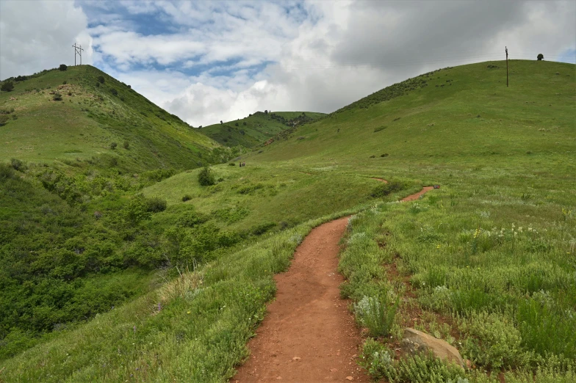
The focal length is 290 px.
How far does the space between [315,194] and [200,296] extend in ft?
73.5

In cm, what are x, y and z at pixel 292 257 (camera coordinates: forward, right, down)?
(1112, 18, 255)

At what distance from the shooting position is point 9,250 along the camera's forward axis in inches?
845

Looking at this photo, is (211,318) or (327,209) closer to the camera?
(211,318)

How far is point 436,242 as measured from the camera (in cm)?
920

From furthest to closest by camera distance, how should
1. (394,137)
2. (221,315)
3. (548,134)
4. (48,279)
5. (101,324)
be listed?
(394,137), (548,134), (48,279), (101,324), (221,315)

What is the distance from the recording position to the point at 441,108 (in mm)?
72938

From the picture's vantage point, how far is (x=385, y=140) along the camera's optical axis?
64125mm

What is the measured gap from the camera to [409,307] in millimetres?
6188

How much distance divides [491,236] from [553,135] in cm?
5386

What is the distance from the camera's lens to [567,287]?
5621 millimetres

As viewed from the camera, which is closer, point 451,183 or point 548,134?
point 451,183

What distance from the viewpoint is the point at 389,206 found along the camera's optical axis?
15695mm

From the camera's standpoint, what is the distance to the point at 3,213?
25016 millimetres

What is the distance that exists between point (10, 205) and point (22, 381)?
28.0 meters

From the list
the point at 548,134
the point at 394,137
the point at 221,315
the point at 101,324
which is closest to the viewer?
the point at 221,315

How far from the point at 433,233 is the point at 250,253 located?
7035mm

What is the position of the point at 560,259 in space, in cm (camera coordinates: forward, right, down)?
(681, 641, 160)

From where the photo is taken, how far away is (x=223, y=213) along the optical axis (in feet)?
107

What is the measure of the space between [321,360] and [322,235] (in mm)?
8936

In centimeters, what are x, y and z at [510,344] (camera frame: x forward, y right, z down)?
(438, 337, 232)

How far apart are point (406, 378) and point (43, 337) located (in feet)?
60.0

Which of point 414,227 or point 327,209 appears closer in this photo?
point 414,227
